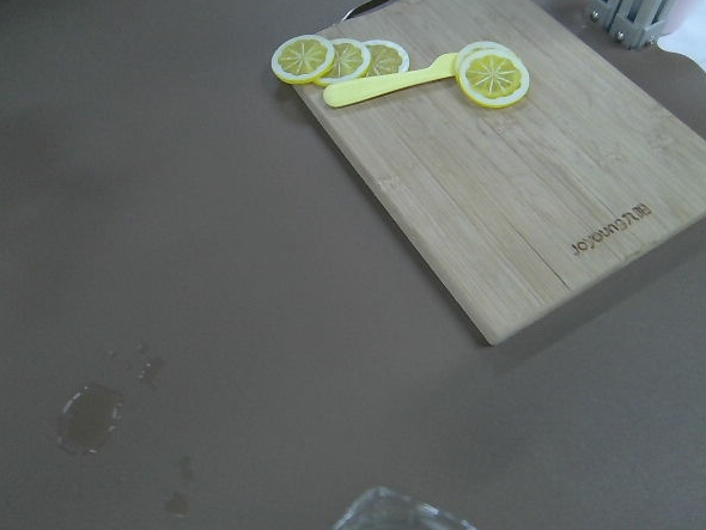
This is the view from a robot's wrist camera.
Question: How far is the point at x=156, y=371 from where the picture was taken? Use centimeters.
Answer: 38.2 cm

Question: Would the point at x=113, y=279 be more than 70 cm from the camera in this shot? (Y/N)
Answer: N

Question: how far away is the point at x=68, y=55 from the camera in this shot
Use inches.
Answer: 21.5 in

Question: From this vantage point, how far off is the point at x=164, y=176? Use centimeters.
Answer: 46.4 cm

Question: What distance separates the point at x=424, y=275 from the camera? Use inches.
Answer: 16.0 in

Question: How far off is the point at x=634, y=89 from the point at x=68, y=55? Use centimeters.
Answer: 52.9 cm

